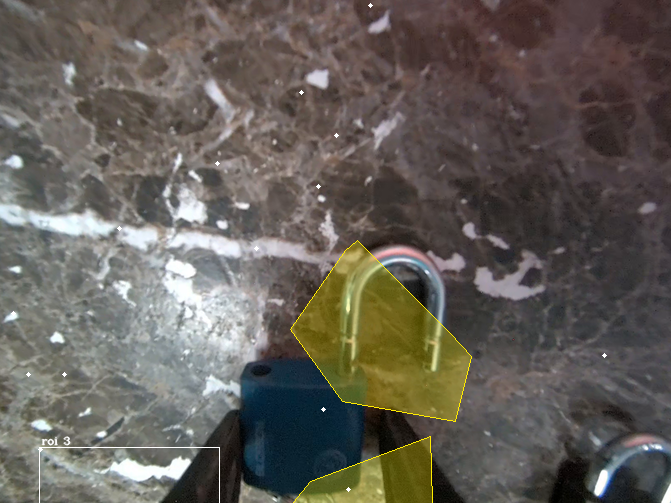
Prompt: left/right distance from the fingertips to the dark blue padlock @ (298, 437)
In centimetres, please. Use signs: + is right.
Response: -0.2

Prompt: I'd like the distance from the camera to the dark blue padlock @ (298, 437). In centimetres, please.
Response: 8.1

